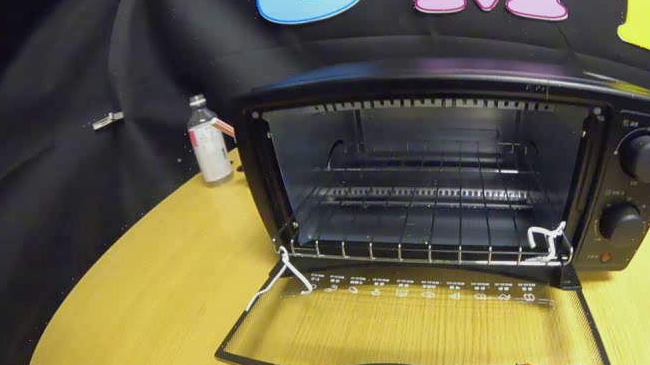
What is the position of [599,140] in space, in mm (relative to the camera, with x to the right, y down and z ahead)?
(173, -42, 159)

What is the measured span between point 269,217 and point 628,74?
913 mm

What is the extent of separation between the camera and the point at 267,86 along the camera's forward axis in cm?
23.5

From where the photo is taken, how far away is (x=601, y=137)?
157 millimetres

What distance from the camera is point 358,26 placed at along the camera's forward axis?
704 millimetres

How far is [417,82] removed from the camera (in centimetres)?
18.5

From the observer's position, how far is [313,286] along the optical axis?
28.4 cm

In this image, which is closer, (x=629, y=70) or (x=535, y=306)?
(x=535, y=306)

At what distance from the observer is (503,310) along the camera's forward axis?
202 mm

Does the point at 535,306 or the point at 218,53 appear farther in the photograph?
the point at 218,53

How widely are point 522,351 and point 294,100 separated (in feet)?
0.826

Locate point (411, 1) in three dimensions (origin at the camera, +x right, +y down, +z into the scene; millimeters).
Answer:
(150, -499, 647)

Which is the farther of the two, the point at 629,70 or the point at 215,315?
the point at 629,70

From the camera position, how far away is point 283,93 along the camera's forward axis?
8.63 inches

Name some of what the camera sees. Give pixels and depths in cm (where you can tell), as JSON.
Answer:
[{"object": "black toaster oven", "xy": [633, 198], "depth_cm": 16.2}, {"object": "wire rack", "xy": [423, 228]}, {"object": "small white bottle", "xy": [209, 141], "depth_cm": 56.0}, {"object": "light wooden table", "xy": [123, 318]}]

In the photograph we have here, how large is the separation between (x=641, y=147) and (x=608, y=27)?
0.739 m

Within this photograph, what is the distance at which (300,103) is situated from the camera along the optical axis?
218mm

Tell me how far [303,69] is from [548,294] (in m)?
0.755
